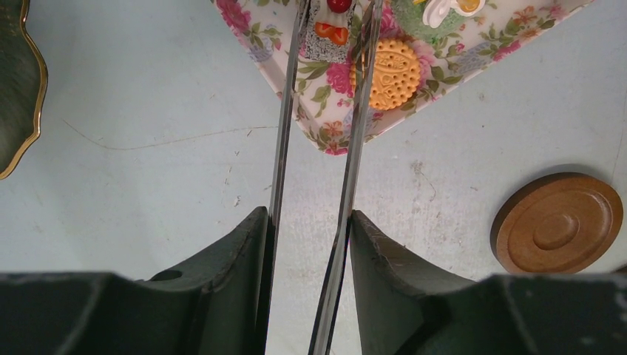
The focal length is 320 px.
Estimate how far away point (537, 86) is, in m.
0.238
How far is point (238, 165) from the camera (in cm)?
25.6
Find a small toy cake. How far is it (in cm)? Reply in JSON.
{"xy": [429, 18], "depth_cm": 18.5}
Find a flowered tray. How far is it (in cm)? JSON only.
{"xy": [510, 21], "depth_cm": 21.6}
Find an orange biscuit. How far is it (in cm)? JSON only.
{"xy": [397, 64], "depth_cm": 21.6}
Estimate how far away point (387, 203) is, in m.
0.275
